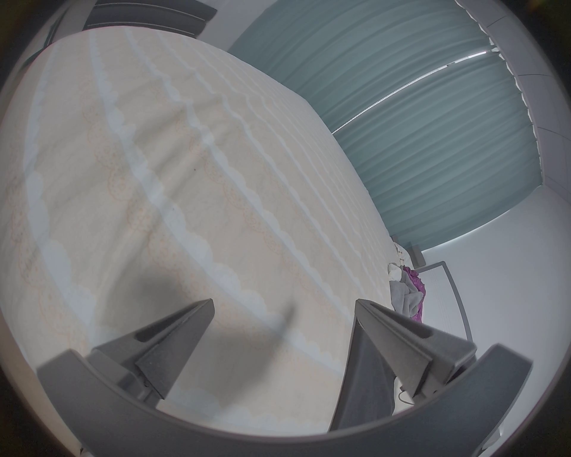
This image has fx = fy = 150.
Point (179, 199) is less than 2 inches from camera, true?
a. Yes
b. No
b. No
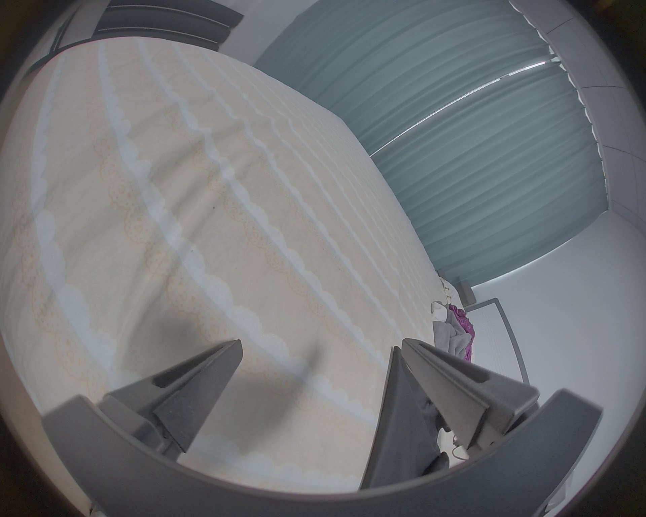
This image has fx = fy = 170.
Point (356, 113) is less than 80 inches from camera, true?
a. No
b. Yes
b. Yes
